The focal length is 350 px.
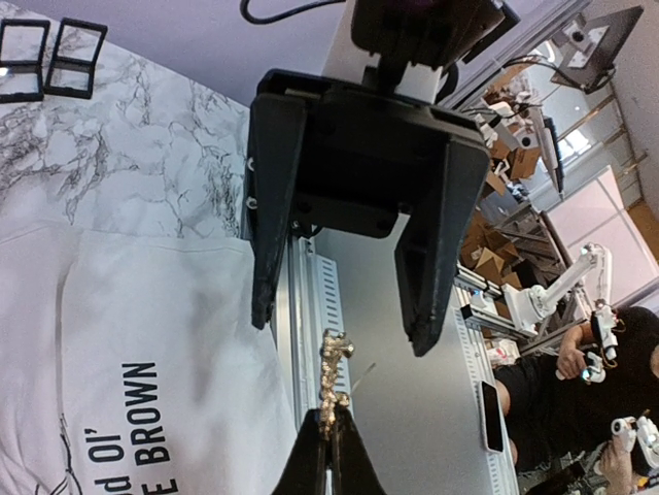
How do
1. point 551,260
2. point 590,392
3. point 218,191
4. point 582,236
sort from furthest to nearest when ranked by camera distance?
point 551,260 > point 582,236 > point 590,392 > point 218,191

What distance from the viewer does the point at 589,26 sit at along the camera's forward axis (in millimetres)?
486

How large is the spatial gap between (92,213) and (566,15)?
863 millimetres

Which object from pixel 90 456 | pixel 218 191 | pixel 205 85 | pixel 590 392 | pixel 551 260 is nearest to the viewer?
pixel 90 456

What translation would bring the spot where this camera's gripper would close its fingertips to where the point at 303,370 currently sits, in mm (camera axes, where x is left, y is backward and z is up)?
(28, -303, -98)

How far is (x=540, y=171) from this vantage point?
4.030m

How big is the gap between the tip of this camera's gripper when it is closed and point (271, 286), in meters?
0.045

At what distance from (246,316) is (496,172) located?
14.605 ft

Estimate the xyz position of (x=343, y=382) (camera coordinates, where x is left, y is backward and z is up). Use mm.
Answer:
(-21, -423, -177)

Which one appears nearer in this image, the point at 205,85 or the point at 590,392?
the point at 205,85

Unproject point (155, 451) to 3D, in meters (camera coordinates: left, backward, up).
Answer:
(0.141, -0.232, -0.172)

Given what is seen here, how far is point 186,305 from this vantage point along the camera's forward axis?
1.068 ft

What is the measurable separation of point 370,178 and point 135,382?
25.2 cm

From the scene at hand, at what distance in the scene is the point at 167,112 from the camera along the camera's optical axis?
45.2 cm

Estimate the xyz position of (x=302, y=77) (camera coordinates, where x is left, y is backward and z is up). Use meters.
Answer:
(0.010, -0.136, 0.069)

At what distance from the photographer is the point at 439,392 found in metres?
0.534

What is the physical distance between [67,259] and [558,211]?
3596 millimetres

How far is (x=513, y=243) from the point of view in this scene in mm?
3135

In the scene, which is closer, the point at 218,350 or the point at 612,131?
the point at 218,350

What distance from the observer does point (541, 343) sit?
2.391 metres

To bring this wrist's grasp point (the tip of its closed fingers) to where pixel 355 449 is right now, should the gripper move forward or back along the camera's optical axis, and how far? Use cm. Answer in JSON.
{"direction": "back", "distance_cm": 2.2}

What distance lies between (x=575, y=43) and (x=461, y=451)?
81.2 cm

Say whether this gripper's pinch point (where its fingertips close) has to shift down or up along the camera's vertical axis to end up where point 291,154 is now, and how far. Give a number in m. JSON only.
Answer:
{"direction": "up", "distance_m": 0.082}

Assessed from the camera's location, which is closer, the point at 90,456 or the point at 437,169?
the point at 437,169

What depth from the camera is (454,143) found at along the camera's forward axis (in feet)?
0.402

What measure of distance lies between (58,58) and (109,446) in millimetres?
482

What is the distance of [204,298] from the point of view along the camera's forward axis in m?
0.343
